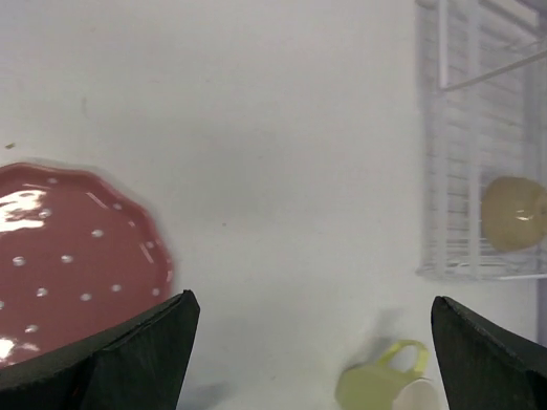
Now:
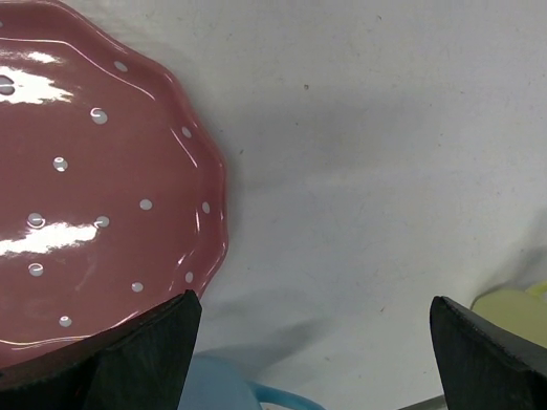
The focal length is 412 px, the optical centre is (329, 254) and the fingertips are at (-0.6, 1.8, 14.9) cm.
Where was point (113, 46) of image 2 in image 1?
[115, 196]
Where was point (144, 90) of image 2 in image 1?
[128, 220]
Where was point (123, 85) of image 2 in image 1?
[116, 217]
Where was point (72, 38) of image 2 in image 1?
[94, 191]
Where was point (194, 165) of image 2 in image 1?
[151, 264]
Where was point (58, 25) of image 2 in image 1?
[88, 184]
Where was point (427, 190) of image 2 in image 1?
[303, 291]
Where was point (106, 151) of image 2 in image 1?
[97, 253]
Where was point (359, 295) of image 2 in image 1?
[257, 364]
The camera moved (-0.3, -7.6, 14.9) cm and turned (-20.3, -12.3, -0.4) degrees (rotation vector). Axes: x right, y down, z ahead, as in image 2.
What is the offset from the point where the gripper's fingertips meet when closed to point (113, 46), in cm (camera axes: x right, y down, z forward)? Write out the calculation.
Match in image 1: (115, 196)
Lens distortion: small
With the camera's turn undone = (115, 196) rotated by (20.3, 12.3, 0.4) degrees = (201, 43)
Parallax in x = 201 - 113 = 88 px
Pixels from centre = 201 - 329 = -128 px
Depth = (focal length * move right - pixels from centre * move ahead) / parallax = (412 * (-0.3) - (-128) * 14.9) / 88 = (-123.6 - (-1907.2)) / 88 = 1783.6 / 88 = 20.3 cm
Right of the camera ≈ -10.8 cm
Down from the camera ≈ -10.4 cm
Offset = (right, down, depth) - fingertips = (-10.8, -10.4, 20.3) - (-0.6, 1.8, 14.9) = (-10.2, -12.2, 5.4) cm
Between the fingers? no
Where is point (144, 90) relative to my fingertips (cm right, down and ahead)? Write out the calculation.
Match in image 1: (128, 220)
Lens distortion: small
With the camera's turn undone = (128, 220) rotated by (20.3, 12.3, 0.4) degrees = (217, 69)
Parallax in x = 217 - 144 = 73 px
Pixels from centre = 217 - 329 = -112 px
Depth = (focal length * move right - pixels from centre * move ahead) / parallax = (412 * (-0.3) - (-112) * 14.9) / 73 = (-123.6 - (-1668.8)) / 73 = 1545.2 / 73 = 21.2 cm
Right of the camera ≈ -9.7 cm
Down from the camera ≈ -8.6 cm
Offset = (right, down, depth) - fingertips = (-9.7, -8.6, 21.2) - (-0.6, 1.8, 14.9) = (-9.1, -10.4, 6.3) cm
Between the fingers? no
